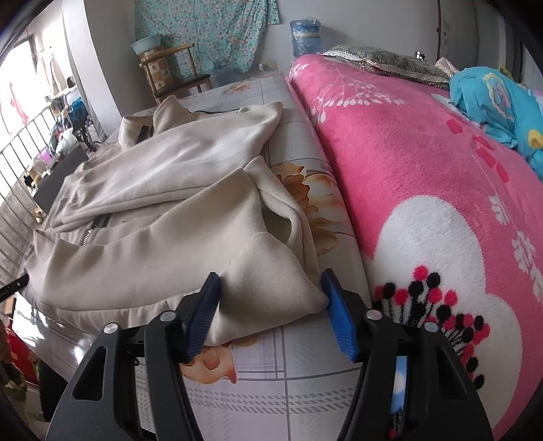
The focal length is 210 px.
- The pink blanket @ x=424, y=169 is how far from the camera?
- 15.3cm
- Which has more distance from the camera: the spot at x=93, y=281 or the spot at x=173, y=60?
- The spot at x=173, y=60
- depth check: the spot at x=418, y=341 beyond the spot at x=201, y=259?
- Nope
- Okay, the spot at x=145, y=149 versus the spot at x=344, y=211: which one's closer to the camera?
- The spot at x=344, y=211
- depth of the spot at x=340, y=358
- 9.8cm
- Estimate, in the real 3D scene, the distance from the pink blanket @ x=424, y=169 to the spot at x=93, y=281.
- 34.0cm
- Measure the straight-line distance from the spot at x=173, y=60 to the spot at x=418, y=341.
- 229.1cm
